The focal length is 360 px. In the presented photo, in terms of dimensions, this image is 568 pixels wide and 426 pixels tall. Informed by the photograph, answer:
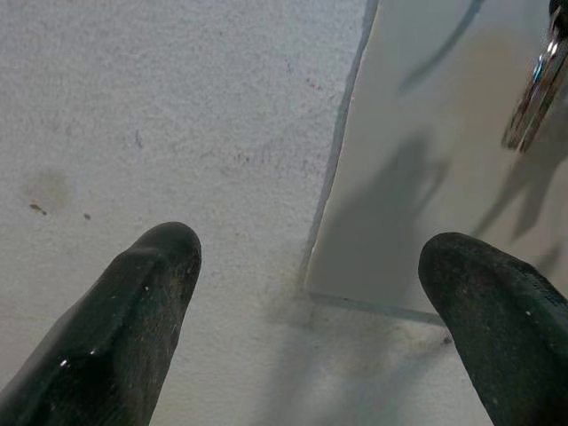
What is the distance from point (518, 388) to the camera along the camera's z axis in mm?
66

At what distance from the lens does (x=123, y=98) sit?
173mm

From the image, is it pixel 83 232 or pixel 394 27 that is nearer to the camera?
pixel 394 27

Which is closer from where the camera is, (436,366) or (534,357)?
(534,357)

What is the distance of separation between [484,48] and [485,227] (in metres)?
0.09

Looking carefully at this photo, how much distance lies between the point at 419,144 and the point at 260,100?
0.258 ft

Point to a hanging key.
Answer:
(532,89)

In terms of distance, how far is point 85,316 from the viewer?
0.06 meters

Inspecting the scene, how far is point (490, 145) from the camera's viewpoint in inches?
6.74

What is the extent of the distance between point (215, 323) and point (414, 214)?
5.13 inches

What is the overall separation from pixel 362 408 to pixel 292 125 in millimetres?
186

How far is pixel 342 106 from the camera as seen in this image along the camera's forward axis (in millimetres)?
170

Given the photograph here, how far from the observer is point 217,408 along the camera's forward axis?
9.39 inches

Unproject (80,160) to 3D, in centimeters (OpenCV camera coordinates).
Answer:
(-10.8, -2.5, 18.4)

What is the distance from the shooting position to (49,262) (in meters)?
0.20

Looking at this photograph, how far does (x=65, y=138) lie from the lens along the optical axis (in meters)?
0.18

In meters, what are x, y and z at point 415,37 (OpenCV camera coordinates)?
(0.055, -0.075, 0.158)

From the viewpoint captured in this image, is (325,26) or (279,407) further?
(279,407)
